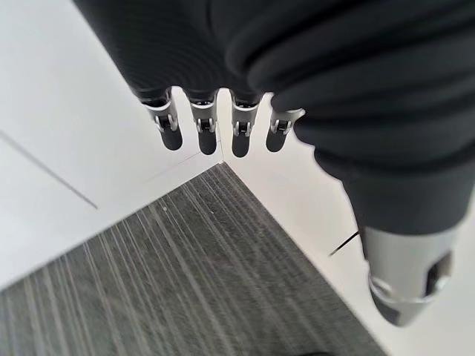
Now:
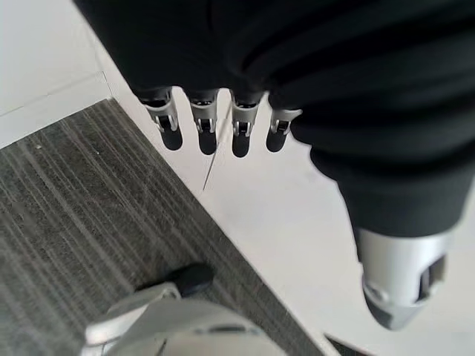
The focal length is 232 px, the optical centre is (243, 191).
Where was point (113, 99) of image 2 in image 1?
[224, 162]
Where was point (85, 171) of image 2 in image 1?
[201, 230]
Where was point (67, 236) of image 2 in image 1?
[183, 298]
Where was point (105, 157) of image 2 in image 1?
[219, 216]
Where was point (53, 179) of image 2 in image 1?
[174, 237]
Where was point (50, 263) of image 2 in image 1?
[166, 327]
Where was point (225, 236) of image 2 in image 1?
[356, 317]
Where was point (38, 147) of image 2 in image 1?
[165, 208]
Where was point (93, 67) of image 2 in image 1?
[220, 137]
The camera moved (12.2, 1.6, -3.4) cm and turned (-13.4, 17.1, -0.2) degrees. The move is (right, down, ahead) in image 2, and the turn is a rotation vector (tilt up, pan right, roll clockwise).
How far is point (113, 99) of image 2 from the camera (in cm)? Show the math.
In image 1: (224, 162)
Lens distortion: small
With the camera's turn undone = (224, 162) rotated by (13.4, -17.1, 0.2) degrees = (147, 99)
Parallax in x = 147 - 113 = 34 px
Pixels from centre = 147 - 243 = -96 px
Depth = (focal length * move right - pixels from centre * move ahead) / parallax = (232 * 12.2 - (-96) * (-3.4)) / 34 = (2830.4 - 326.4) / 34 = 2504 / 34 = 73.6 cm
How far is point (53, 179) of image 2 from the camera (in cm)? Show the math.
In image 1: (174, 237)
Lens distortion: small
With the camera's turn undone = (174, 237) rotated by (13.4, -17.1, 0.2) degrees = (91, 184)
Parallax in x = 91 - 53 = 38 px
Pixels from centre = 91 - 243 = -152 px
Depth = (focal length * move right - pixels from centre * move ahead) / parallax = (232 * 12.2 - (-152) * (-3.4)) / 38 = (2830.4 - 516.8) / 38 = 2313.6 / 38 = 60.9 cm
